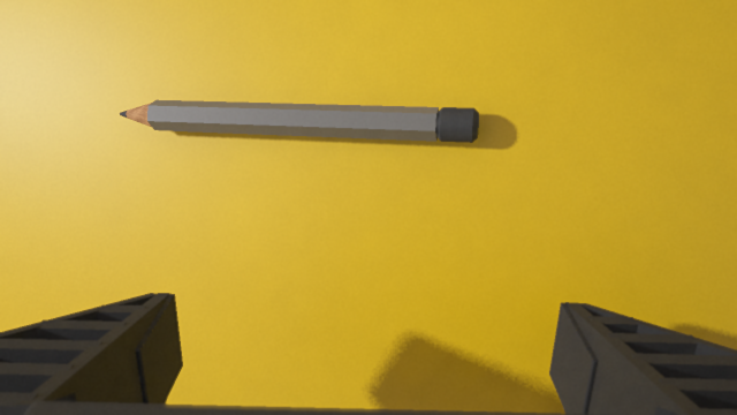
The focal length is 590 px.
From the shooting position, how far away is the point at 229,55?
0.14 metres

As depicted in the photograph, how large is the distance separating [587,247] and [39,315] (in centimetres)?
14.0

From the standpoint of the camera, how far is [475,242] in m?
0.13

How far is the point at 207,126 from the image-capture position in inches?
5.53

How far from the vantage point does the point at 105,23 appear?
6.03 inches

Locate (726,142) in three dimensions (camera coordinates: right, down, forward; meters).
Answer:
(0.073, -0.013, 0.121)

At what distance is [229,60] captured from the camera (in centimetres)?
14.5

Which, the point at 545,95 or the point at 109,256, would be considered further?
the point at 109,256

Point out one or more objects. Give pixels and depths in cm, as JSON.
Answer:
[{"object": "pencil", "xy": [311, 120], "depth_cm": 13.3}]

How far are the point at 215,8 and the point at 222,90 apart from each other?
0.066 ft

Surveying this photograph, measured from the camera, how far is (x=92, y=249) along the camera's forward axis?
15.5 centimetres

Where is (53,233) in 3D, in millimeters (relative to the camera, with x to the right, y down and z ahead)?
(-83, 7, 157)

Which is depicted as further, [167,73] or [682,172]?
[167,73]

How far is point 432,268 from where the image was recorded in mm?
135

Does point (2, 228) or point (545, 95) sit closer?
point (545, 95)

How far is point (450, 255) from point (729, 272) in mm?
57

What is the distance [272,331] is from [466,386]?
0.05 m

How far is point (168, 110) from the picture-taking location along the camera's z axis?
0.14m
